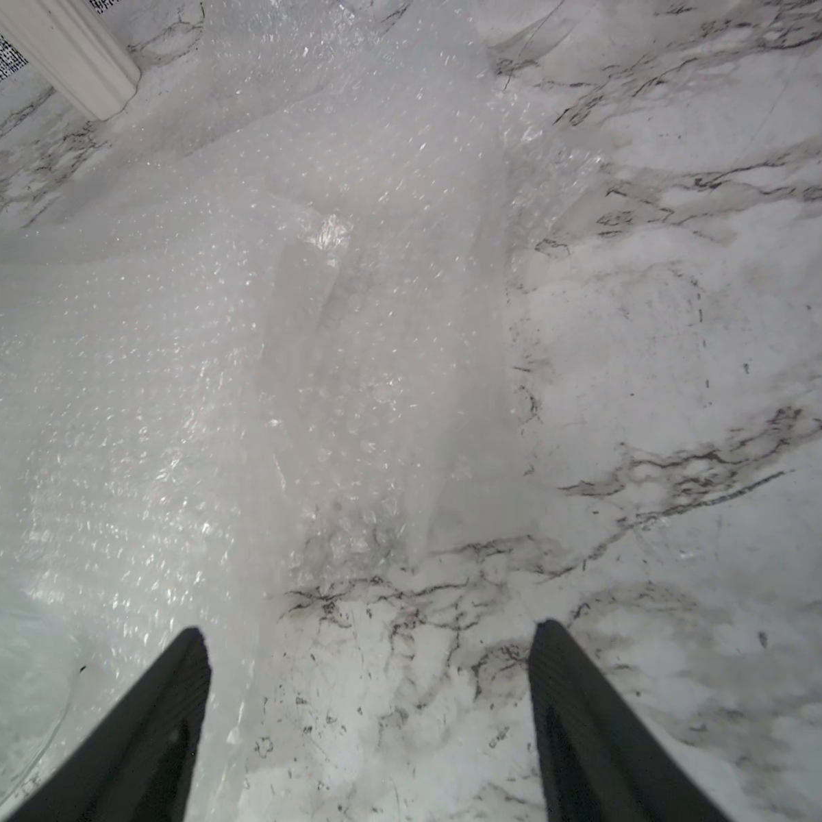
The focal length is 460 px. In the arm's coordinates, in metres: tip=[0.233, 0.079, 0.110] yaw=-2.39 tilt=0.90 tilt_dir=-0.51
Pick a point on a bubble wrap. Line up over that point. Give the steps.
Bubble wrap: pixel (189, 389)
Spot straight below the gripper: (443, 630)
Gap right in the image ≈ -0.134 m
Gap up in the image ≈ 0.112 m
Image right, in the arm's axes = (cos(yaw), sin(yaw)) = (cos(-2.39), sin(-2.39)) = (-0.731, -0.683)
Image up, in the arm's axes = (-sin(yaw), cos(yaw)) = (0.683, -0.731)
Move = gap right * image right + gap up * image up = -0.134 * (-0.731, -0.683) + 0.112 * (0.683, -0.731) = (0.174, 0.010) m
Target = tip + move = (0.233, 0.079) + (0.174, 0.010) = (0.407, 0.089) m
Length of the move = sqrt(0.174^2 + 0.010^2) = 0.174 m
Already lined up (within 0.02 m)? 0.174 >= 0.02, so no
